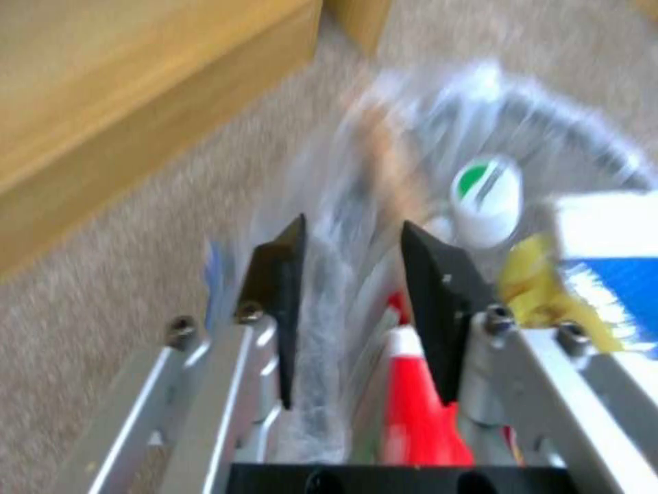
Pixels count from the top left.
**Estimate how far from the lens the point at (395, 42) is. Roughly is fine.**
In camera coordinates, the point at (395, 42) has a depth of 63 cm.

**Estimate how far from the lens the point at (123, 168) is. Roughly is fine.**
In camera coordinates, the point at (123, 168) has a depth of 36 cm.

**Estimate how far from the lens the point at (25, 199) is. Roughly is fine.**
In camera coordinates, the point at (25, 199) has a depth of 29 cm.

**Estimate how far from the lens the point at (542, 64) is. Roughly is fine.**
In camera coordinates, the point at (542, 64) has a depth of 68 cm.

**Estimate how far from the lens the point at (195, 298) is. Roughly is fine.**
In camera coordinates, the point at (195, 298) has a depth of 37 cm.

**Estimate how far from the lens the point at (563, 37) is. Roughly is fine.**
In camera coordinates, the point at (563, 37) has a depth of 73 cm.

